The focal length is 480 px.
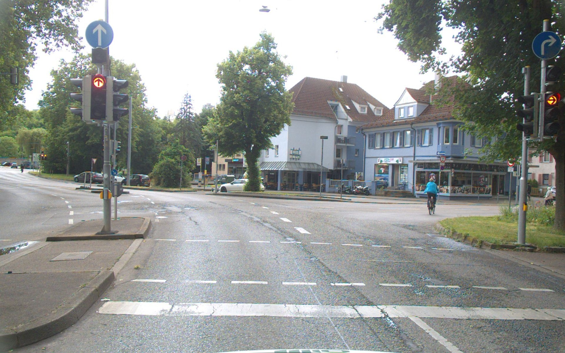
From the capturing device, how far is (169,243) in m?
10.1

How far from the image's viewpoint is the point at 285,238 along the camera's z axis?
1135cm

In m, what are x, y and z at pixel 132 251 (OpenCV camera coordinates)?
(-2.84, 1.37, 8.72)

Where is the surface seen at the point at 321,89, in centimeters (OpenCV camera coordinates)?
(459, -1077, 6367)

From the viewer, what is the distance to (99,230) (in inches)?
448

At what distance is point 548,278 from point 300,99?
53159 mm

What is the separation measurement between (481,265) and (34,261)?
7.90m

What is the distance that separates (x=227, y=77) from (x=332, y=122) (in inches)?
991

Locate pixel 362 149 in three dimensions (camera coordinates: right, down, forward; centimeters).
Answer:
(986, -303, 6231)

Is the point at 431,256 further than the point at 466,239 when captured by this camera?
No

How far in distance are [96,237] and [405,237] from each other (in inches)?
301

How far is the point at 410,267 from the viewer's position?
822 cm

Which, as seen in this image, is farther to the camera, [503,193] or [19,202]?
[503,193]

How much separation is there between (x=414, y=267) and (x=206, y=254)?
3.76m

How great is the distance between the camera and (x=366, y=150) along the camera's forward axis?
181 ft

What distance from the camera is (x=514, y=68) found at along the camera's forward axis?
1442 cm

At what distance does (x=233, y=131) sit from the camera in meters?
38.4

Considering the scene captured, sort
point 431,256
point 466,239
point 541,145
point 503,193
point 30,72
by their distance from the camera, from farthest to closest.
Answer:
point 503,193, point 30,72, point 541,145, point 466,239, point 431,256

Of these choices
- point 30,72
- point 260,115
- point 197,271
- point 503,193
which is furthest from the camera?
point 503,193

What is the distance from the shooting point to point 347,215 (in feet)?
63.8

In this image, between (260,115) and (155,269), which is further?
(260,115)

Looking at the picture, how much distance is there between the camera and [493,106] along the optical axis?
15.4 meters

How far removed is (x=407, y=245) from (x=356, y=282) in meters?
4.43
